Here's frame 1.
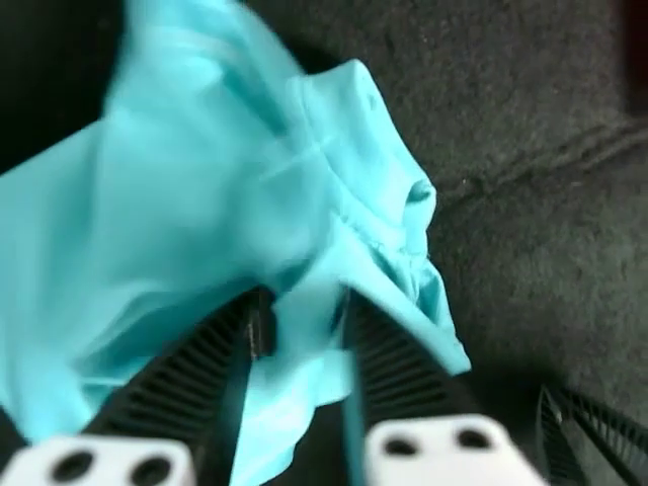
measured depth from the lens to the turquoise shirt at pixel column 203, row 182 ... 13.2 cm
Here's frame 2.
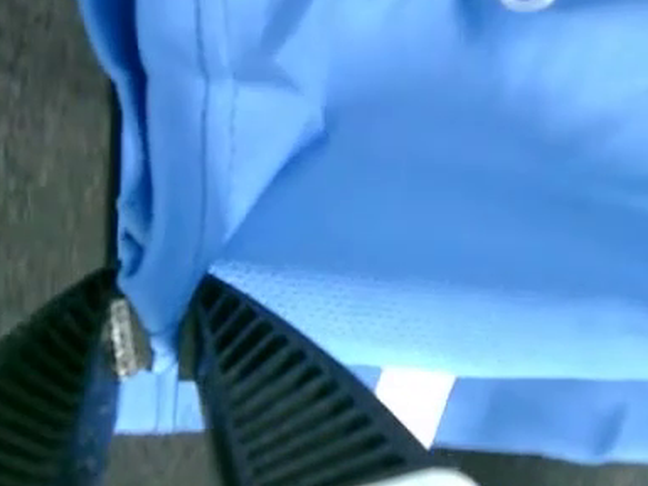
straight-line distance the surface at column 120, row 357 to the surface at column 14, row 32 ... 9.5 cm
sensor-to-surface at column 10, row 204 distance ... 19.0 cm
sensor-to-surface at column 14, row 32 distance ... 17.0 cm
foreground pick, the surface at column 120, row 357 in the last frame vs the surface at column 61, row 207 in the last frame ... the surface at column 120, row 357 in the last frame
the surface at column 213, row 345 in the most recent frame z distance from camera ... 10.9 cm
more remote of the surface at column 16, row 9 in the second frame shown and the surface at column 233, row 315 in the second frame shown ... the surface at column 16, row 9 in the second frame shown
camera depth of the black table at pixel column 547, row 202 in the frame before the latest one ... 16.3 cm
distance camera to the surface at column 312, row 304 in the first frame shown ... 13.2 cm
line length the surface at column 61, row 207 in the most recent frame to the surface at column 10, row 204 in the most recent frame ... 1.3 cm
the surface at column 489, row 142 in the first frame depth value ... 15.9 cm
